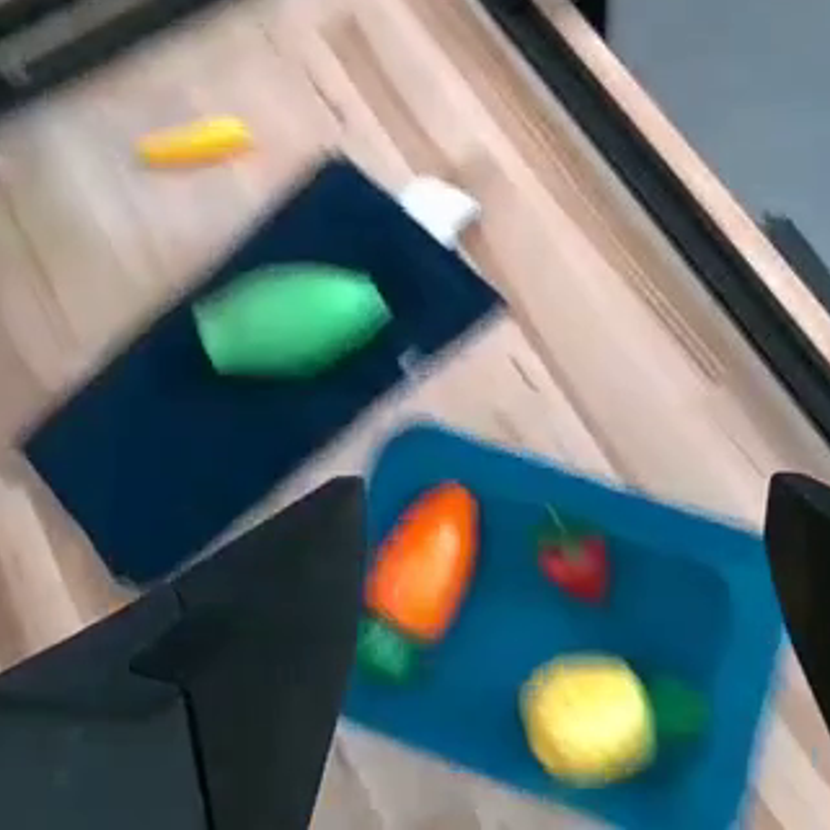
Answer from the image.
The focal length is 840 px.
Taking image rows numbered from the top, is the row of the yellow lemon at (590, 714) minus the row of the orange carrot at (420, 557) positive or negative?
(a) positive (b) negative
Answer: a
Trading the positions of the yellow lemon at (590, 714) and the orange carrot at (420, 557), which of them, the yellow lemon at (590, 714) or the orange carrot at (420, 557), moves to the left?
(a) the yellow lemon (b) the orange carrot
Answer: a
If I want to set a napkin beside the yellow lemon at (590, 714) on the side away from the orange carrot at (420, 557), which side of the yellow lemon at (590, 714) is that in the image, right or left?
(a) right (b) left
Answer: a
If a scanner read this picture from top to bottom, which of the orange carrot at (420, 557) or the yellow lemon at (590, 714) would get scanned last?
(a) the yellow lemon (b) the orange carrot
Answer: a
